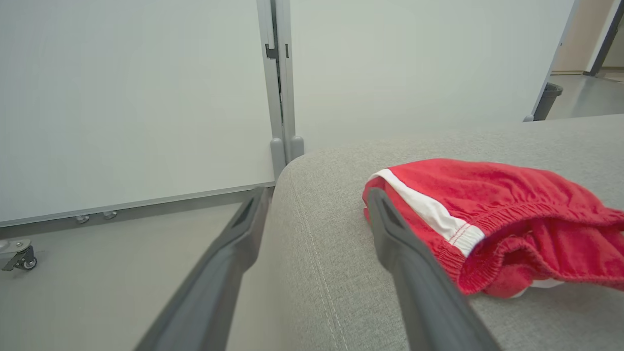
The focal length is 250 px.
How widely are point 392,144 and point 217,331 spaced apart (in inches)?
16.34

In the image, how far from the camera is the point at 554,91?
3.287 ft

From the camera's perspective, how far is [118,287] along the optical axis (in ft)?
1.979

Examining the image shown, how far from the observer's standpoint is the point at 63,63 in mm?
553

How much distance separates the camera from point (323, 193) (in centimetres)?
34.2

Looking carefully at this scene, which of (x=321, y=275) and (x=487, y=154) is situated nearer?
(x=321, y=275)

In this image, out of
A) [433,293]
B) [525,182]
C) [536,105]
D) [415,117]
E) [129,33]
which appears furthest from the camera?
[536,105]

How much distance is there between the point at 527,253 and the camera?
6.75 inches

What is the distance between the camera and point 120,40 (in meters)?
0.564

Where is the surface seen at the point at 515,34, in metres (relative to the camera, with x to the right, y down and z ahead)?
(0.663, -0.459, 0.785)

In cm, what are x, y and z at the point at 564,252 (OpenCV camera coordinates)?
(18.1, 5.5, 17.3)

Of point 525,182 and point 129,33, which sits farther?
point 129,33

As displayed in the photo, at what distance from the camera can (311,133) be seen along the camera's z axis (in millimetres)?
800

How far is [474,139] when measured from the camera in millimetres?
427

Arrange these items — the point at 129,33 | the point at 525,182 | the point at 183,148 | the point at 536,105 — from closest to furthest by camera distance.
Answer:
1. the point at 525,182
2. the point at 129,33
3. the point at 183,148
4. the point at 536,105

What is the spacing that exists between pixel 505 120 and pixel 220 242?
118.8 centimetres

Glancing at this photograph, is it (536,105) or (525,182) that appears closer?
(525,182)

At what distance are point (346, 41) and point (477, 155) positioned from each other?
0.488 meters

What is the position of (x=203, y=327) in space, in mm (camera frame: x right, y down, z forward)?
(-25, 34, 55)

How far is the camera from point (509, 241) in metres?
0.176

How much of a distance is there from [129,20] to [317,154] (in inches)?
21.55

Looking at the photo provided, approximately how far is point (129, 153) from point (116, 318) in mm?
427

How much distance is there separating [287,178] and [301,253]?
0.163 metres
